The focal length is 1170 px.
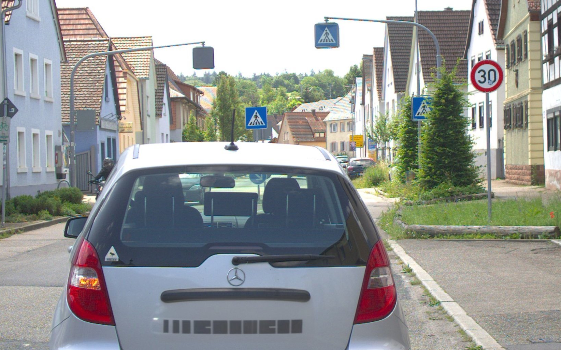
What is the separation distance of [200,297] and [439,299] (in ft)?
25.5

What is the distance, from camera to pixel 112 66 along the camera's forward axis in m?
52.0

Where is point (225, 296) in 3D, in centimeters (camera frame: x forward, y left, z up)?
(537, 25, -56)

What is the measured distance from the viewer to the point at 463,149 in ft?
118

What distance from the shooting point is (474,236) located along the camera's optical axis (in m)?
20.2

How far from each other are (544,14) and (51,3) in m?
17.9

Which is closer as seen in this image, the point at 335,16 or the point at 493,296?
the point at 493,296

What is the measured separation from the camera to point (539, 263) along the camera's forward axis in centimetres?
1577

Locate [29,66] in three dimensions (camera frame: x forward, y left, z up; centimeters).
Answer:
(3859, 825, 355)

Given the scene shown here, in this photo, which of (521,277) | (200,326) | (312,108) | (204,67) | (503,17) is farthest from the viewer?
(503,17)

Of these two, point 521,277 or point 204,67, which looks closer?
point 521,277

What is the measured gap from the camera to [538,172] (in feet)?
145

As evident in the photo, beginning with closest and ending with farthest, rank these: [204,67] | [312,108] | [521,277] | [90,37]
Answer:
[521,277], [312,108], [204,67], [90,37]

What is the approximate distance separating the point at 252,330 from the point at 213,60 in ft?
131

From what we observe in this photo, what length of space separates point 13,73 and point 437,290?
24.6 m

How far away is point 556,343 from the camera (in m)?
9.39

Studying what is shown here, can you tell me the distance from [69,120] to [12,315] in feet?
108

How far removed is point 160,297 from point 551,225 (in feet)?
50.6

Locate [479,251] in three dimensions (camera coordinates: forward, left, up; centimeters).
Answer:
(1803, -308, -117)

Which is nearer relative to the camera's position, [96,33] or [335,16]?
[335,16]

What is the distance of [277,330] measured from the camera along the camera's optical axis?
535cm

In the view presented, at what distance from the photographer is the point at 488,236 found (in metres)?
19.7

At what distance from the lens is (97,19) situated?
60.7 m
